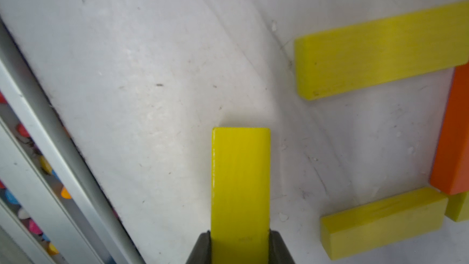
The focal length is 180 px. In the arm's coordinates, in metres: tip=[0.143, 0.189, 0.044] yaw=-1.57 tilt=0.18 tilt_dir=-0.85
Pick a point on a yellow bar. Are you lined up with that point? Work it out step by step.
Yellow bar: pixel (240, 200)
Spot straight below the gripper: (239, 244)
Gap right in the image ≈ -0.001 m
Gap up in the image ≈ 0.026 m
Image right, in the arm's axes = (cos(yaw), sin(yaw)) = (cos(-1.57), sin(-1.57)) = (0.001, -1.000)
Image up, in the arm's axes = (-sin(yaw), cos(yaw)) = (1.000, 0.001)
Move = gap right × image right + gap up × image up = -0.001 × (0.001, -1.000) + 0.026 × (1.000, 0.001) = (0.026, 0.001) m
New position = tip + move = (0.143, 0.189) + (0.026, 0.001) = (0.169, 0.190) m
Distance to move = √(0.026² + 0.001²) = 0.026 m
Lined up (within 0.02 m)? 0.026 ≥ 0.02, so no
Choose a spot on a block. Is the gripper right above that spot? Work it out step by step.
Block: pixel (407, 215)
Spot straight below the gripper: (239, 244)
Gap right in the image ≈ 0.125 m
Gap up in the image ≈ -0.011 m (as if seen from straight overhead; perspective puts the point's pixel above the landing spot)
Image right, in the arm's axes = (cos(yaw), sin(yaw)) = (cos(-1.57), sin(-1.57)) = (0.001, -1.000)
Image up, in the arm's axes = (-sin(yaw), cos(yaw)) = (1.000, 0.001)
Move = gap right × image right + gap up × image up = 0.125 × (0.001, -1.000) + (-0.011) × (1.000, 0.001) = (-0.011, -0.125) m
New position = tip + move = (0.143, 0.189) + (-0.011, -0.125) = (0.132, 0.064) m
Distance to move = √((-0.011)² + (-0.125)²) = 0.125 m
Lined up (within 0.02 m)? 0.125 ≥ 0.02, so no
